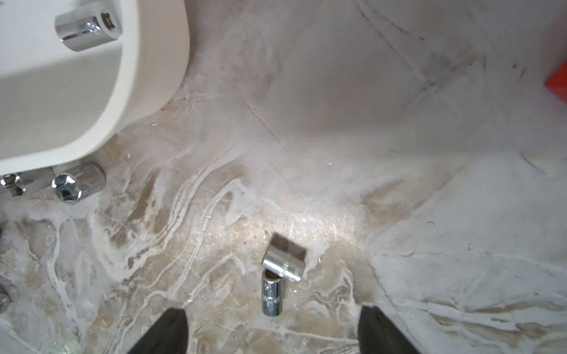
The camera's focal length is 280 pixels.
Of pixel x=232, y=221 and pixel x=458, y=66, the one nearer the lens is pixel x=458, y=66.
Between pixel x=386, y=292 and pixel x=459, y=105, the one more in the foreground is pixel x=459, y=105.
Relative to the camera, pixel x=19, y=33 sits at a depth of 15.3cm.
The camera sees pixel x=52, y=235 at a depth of 19.9cm.
